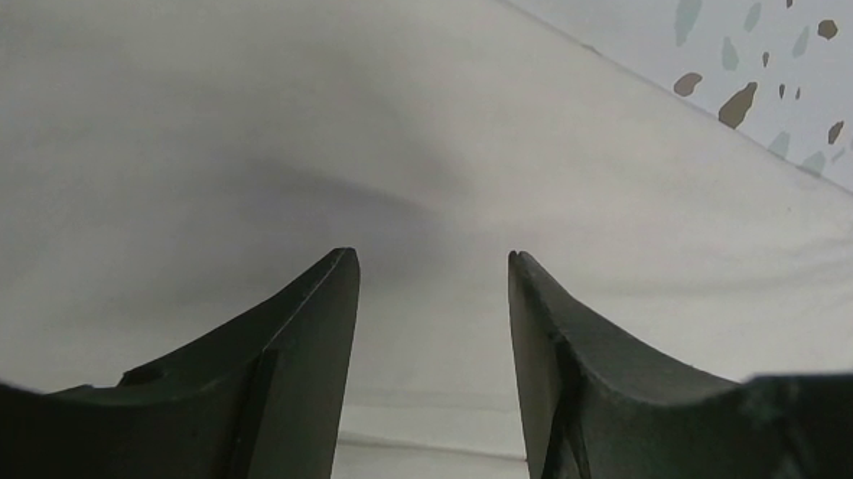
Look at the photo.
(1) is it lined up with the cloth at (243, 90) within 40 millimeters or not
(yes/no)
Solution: no
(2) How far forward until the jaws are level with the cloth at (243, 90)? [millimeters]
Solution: 33
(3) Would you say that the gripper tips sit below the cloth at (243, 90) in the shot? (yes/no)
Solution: yes
